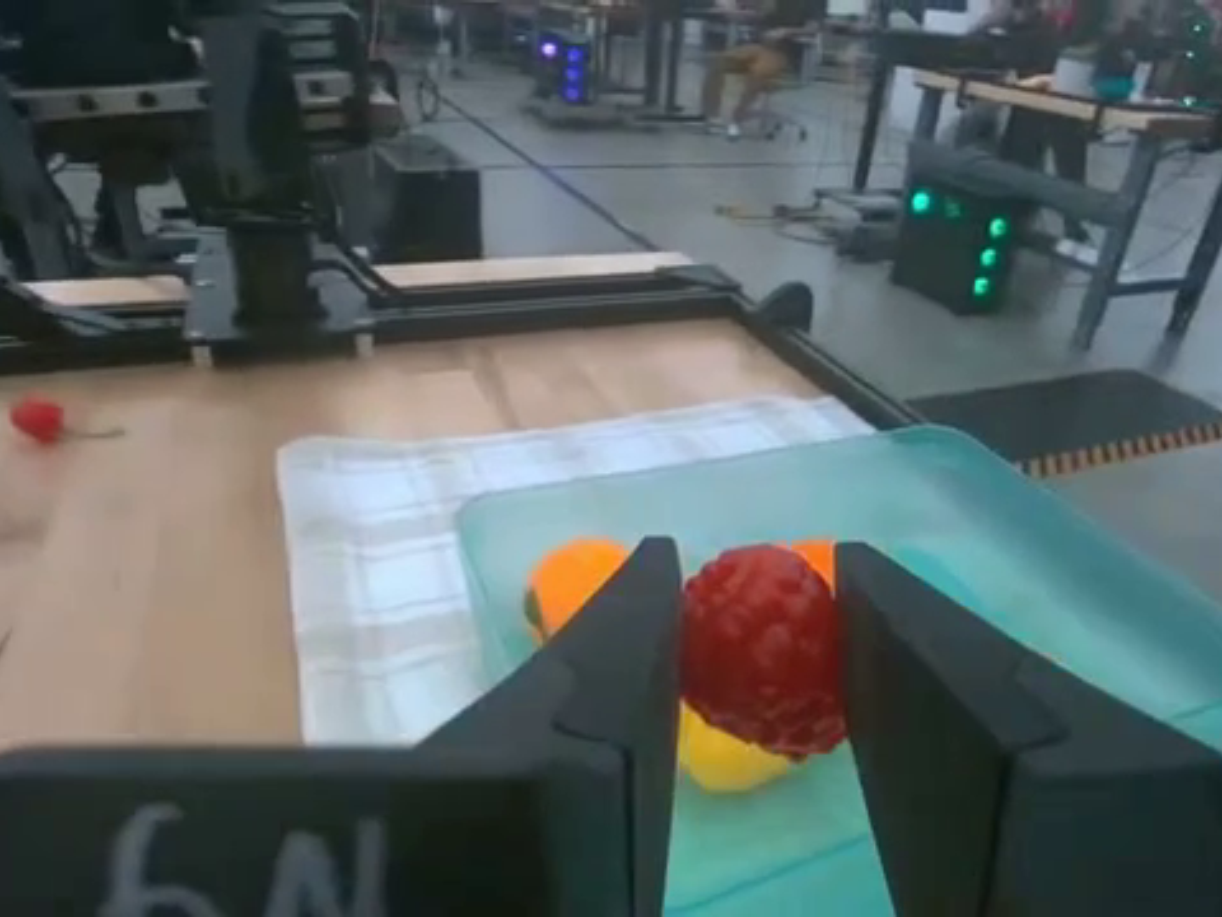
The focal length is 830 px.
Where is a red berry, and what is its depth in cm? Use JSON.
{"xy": [762, 620], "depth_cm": 10.0}
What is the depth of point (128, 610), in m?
0.36
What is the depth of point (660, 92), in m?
5.48
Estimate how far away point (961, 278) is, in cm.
339.1
